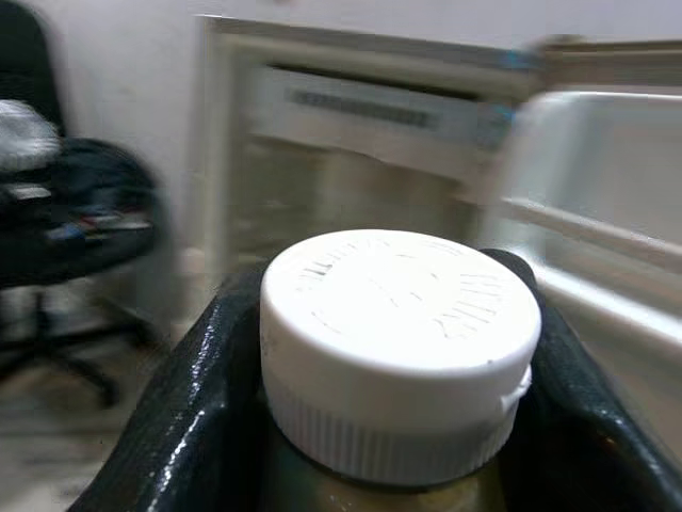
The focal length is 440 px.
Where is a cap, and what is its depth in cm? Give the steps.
Position in the image: (400, 346)
Edge pixels: (260, 338), (528, 376)
Size in the image = √((528 - 260)² + (376 - 338)²) = 271 px
True size ≈ 3.7 cm
Distance from the camera = focal length · true size / size in the image = 440 · 3.7 / 271 = 6.0 cm
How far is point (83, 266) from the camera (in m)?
0.958
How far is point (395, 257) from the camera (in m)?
0.070
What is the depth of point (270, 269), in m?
0.066
